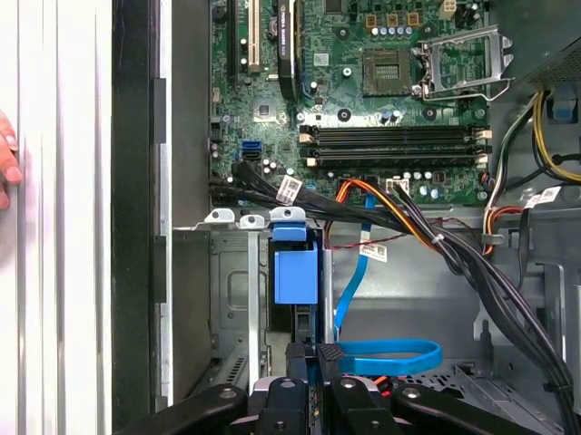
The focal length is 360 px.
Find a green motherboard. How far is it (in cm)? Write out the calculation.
Position in the image: (362, 81)
Edge pixels: (211, 102), (486, 102)
Size in the image = 486 - 211 = 275 px
Physical size ~ 24.4 cm
Depth = focal length * physical size / size in the image = 360 * 24.4 / 275 = 31.9 cm
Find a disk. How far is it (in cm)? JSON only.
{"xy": [295, 271], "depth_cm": 17.9}
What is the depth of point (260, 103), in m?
0.325
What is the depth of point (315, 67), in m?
0.324
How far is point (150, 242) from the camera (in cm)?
16.8
